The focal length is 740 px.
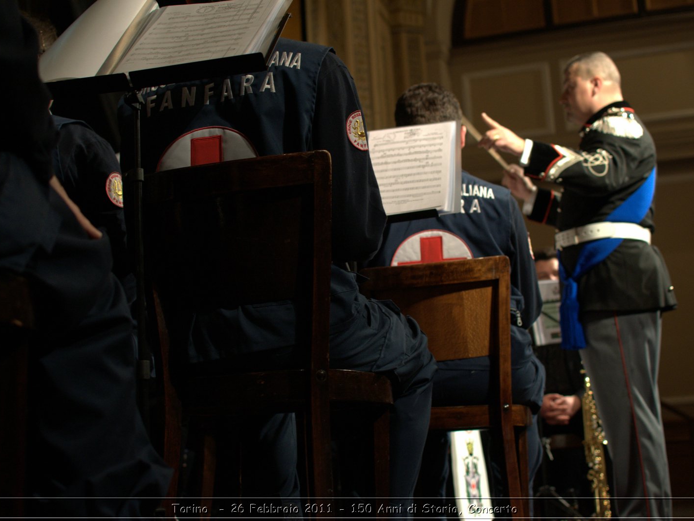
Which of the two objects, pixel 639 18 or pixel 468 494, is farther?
pixel 639 18

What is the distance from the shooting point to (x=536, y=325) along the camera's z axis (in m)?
3.99

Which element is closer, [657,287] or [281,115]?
[281,115]

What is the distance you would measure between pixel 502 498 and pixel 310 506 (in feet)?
3.13

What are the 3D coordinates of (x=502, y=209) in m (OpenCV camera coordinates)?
(0.53, -0.18, 2.54)

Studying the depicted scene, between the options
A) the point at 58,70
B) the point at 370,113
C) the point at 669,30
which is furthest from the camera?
the point at 669,30

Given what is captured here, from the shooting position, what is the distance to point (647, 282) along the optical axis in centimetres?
275

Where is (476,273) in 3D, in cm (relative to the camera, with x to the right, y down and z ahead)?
(34, 3, 193)

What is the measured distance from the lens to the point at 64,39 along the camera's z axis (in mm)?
1641

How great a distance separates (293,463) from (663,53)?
6.90 meters

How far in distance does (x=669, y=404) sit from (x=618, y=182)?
4260mm

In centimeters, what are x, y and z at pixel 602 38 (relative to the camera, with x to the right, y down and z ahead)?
(264, -228, 761)

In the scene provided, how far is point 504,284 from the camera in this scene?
194cm

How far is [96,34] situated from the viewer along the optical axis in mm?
1606

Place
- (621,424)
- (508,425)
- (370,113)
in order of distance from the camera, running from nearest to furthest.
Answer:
(508,425), (621,424), (370,113)

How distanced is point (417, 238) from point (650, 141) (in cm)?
117

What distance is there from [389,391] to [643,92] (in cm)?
673

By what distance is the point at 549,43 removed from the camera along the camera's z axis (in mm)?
7783

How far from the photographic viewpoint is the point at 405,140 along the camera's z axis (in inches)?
90.5

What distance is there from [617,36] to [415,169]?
625cm

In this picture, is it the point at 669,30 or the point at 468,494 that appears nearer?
the point at 468,494

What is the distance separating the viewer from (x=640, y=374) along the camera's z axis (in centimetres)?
269

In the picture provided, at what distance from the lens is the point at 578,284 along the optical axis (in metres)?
2.89
